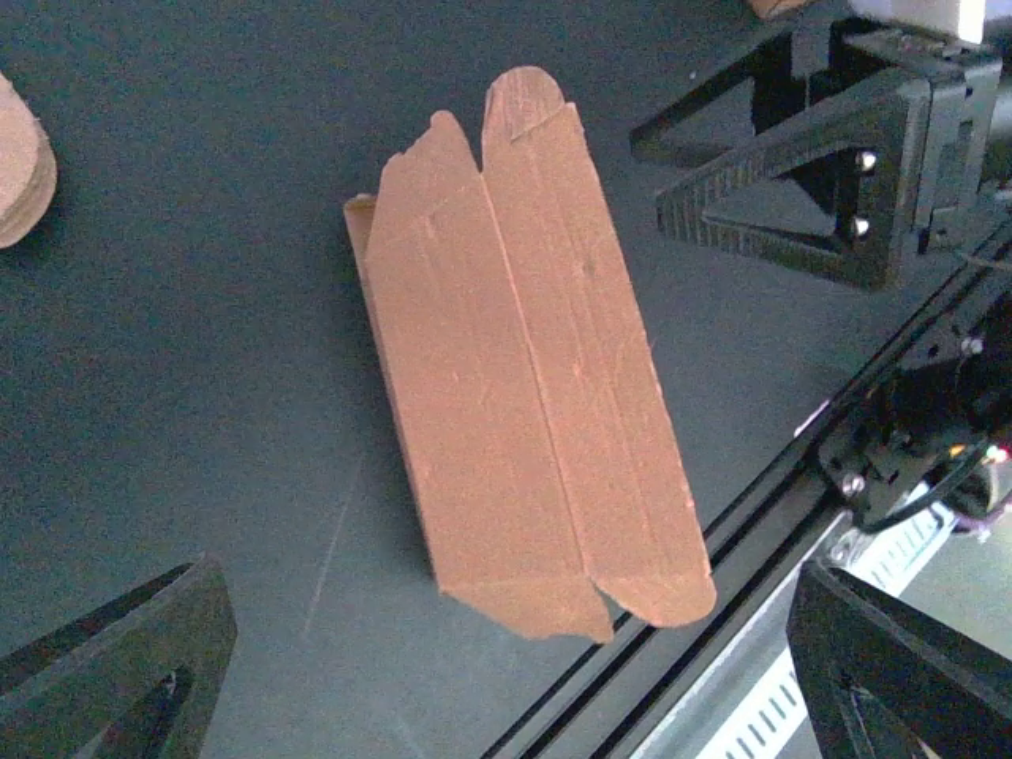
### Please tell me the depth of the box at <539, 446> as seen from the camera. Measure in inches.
10.0in.

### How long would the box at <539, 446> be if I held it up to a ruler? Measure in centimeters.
I'd say 24.2cm.

